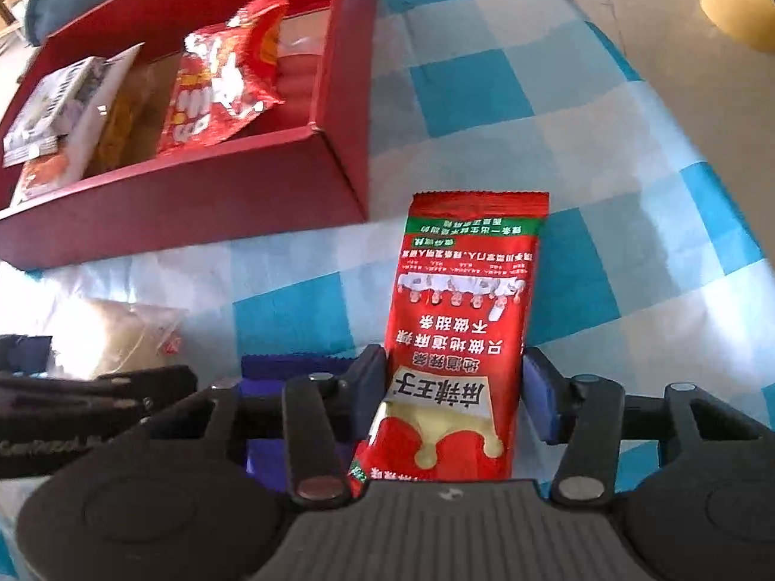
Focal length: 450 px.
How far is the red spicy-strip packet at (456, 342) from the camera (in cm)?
14.5
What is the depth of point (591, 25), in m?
0.23
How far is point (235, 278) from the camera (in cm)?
19.7
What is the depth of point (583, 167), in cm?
20.7
